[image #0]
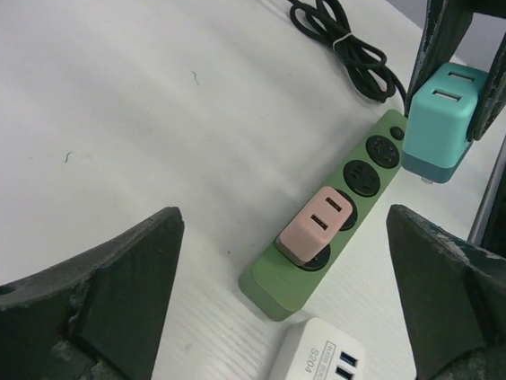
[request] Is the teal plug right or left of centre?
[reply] Right.
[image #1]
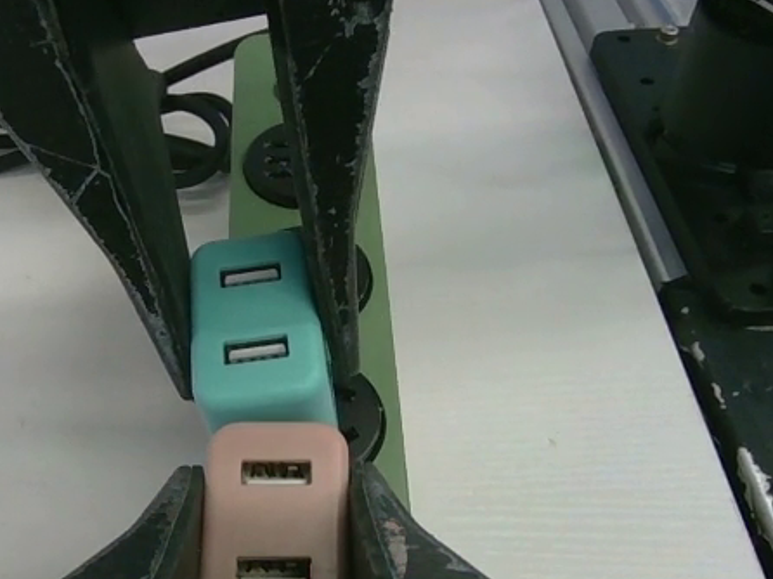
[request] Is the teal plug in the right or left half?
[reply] Left.
